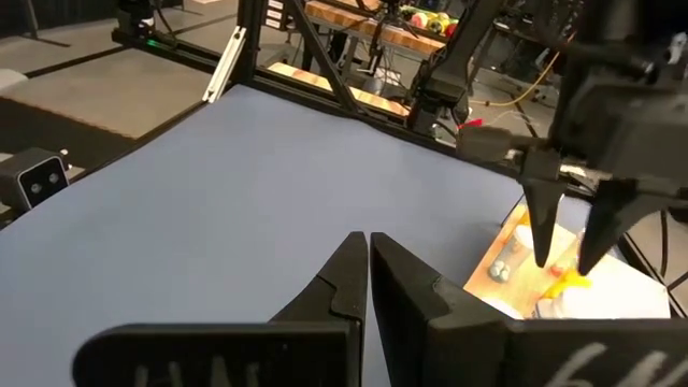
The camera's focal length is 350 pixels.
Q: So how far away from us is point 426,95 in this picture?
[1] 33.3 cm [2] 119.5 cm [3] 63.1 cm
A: 3
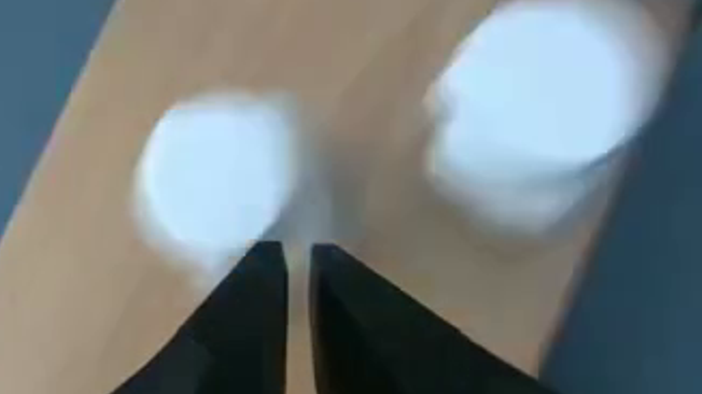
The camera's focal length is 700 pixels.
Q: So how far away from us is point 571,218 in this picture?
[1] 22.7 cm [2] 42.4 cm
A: 1
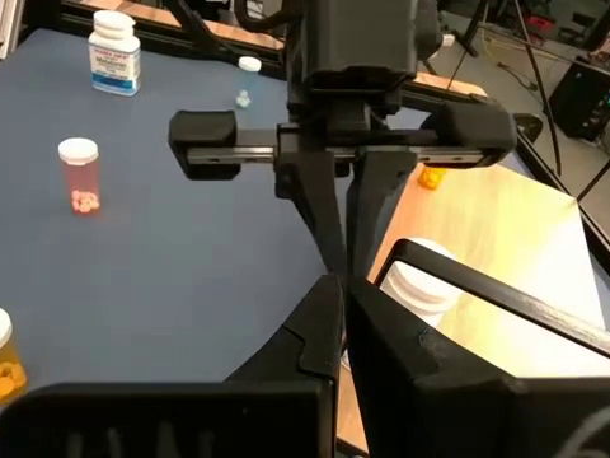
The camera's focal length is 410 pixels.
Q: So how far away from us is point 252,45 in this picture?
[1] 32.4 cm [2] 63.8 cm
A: 2
